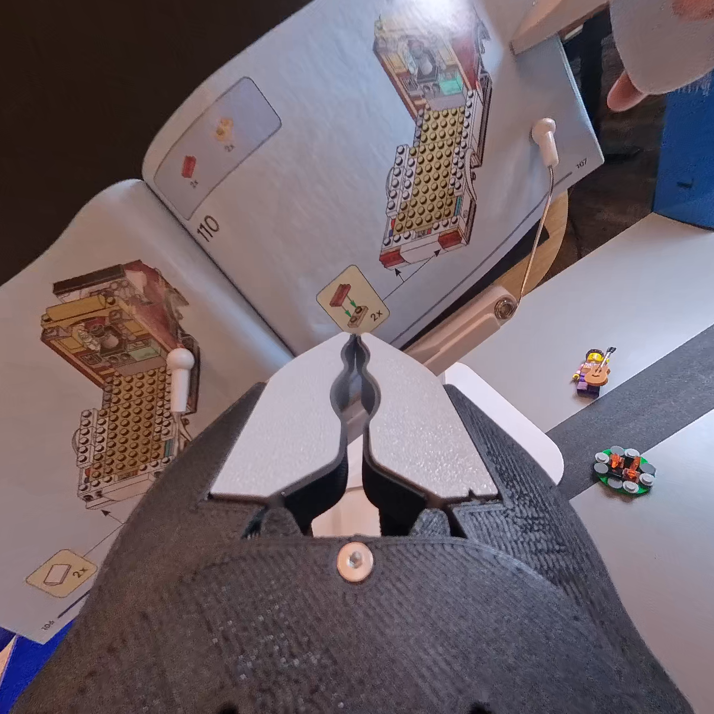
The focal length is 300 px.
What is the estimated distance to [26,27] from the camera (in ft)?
0.322

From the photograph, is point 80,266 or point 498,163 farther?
point 498,163

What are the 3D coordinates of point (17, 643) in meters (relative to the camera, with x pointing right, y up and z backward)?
(-0.281, -0.237, -0.248)

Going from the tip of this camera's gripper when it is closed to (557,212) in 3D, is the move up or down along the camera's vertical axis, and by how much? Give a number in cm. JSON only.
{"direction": "up", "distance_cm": 6.6}

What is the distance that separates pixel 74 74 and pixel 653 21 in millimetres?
205

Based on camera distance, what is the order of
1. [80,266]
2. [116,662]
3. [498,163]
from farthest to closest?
[498,163]
[80,266]
[116,662]

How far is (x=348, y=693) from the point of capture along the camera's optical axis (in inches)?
1.48

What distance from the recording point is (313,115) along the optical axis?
0.112m

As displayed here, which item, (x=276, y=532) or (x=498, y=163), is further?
(x=498, y=163)

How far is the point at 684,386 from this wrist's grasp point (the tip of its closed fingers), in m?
0.266

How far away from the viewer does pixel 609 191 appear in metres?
1.563

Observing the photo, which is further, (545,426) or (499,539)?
(545,426)

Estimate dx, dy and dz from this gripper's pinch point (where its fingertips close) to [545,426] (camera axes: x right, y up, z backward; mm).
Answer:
(162, -69, -114)

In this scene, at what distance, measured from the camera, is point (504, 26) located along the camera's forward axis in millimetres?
128

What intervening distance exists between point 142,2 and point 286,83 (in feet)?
0.177

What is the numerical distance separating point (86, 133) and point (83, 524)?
16.1cm

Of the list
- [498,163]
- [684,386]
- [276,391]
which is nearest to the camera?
[276,391]

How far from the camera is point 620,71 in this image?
7.210 ft

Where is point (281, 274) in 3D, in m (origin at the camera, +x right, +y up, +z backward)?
(-0.031, 0.034, -0.123)

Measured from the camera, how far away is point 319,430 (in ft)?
0.260

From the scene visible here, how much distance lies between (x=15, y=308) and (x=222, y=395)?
0.081 meters

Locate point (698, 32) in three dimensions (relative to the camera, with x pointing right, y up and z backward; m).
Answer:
(0.118, 0.112, -0.104)

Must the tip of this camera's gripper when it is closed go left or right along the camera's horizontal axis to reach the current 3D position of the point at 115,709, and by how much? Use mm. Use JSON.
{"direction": "left", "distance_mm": 29}

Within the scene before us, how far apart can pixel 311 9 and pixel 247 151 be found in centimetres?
5.9

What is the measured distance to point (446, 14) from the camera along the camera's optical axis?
12.1 cm

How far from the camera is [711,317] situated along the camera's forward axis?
0.825ft
